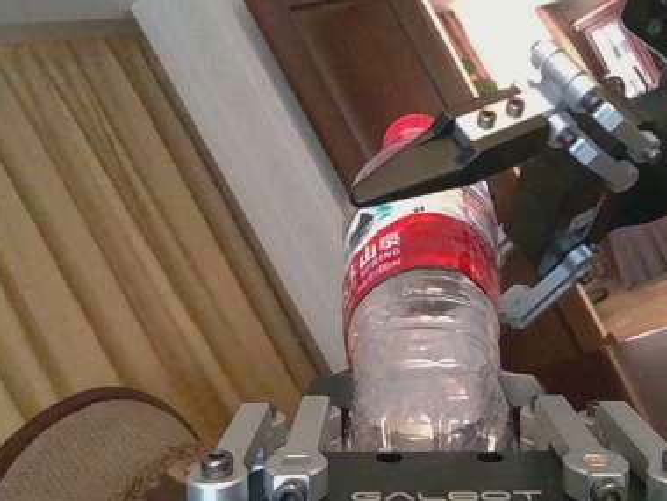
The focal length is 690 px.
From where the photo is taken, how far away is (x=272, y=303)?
309.2 centimetres

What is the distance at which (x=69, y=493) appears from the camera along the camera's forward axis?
1653 mm

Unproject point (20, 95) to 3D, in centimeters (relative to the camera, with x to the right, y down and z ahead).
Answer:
(-117.4, -58.3, 267.6)

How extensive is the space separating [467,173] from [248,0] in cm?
222.3

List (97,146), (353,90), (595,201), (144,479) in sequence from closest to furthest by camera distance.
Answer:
(595,201)
(144,479)
(353,90)
(97,146)

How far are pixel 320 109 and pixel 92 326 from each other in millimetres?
1113

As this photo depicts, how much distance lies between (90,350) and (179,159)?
956 millimetres

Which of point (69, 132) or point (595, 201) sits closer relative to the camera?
point (595, 201)

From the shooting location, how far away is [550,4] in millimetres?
2503

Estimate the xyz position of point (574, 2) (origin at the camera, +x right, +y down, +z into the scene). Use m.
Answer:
(0.885, -0.910, 2.446)

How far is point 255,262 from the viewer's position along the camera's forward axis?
3.112m

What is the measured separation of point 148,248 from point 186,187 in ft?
1.329

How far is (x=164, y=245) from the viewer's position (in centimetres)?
286.3

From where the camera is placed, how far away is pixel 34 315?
240.5cm

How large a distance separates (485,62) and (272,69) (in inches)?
35.46

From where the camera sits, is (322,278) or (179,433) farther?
(322,278)

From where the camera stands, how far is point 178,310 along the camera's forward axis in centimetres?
270.8

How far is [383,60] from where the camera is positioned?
259.4 cm

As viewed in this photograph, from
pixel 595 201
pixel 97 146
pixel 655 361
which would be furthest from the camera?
pixel 97 146

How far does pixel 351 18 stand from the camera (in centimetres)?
255.3

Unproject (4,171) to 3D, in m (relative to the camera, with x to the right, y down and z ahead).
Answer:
(-1.154, -0.280, 2.517)

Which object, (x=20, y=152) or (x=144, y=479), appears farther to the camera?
(x=20, y=152)

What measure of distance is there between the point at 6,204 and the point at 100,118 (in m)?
0.583
